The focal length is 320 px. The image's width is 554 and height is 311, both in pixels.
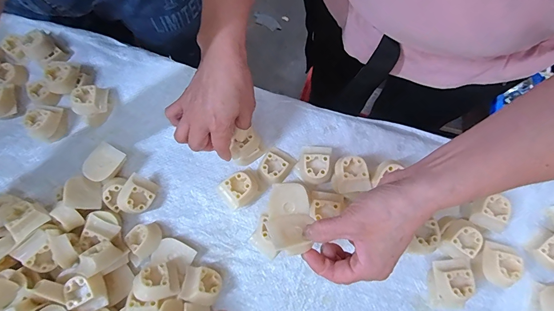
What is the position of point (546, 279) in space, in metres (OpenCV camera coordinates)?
(0.314, 0.145, 0.379)

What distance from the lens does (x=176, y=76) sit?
18.12 inches

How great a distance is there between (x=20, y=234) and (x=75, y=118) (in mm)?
161

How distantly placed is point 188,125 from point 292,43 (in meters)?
1.01

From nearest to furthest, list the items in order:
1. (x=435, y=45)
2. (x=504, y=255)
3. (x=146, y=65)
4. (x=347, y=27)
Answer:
1. (x=435, y=45)
2. (x=504, y=255)
3. (x=347, y=27)
4. (x=146, y=65)

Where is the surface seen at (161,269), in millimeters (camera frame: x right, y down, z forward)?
(-127, 126, 358)

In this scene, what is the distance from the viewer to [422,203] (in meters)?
0.25

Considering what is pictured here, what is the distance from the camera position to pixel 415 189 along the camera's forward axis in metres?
0.25

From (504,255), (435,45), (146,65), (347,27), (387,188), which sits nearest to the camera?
(387,188)

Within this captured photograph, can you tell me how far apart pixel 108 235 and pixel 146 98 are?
0.19 m

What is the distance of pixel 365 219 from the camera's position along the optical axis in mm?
255

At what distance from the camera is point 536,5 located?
0.725 feet

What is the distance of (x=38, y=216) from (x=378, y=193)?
0.36 m

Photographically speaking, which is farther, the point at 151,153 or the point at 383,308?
the point at 151,153

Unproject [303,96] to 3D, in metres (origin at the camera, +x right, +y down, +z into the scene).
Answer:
(0.090, -0.200, 1.100)

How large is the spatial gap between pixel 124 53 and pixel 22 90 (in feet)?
0.48

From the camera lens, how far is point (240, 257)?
1.293ft

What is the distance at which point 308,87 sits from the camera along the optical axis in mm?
1096

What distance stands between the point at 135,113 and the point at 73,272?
208mm

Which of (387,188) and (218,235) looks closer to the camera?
(387,188)

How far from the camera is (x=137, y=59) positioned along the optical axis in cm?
46.5

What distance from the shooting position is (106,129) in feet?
1.44

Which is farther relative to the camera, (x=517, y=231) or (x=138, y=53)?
(x=138, y=53)
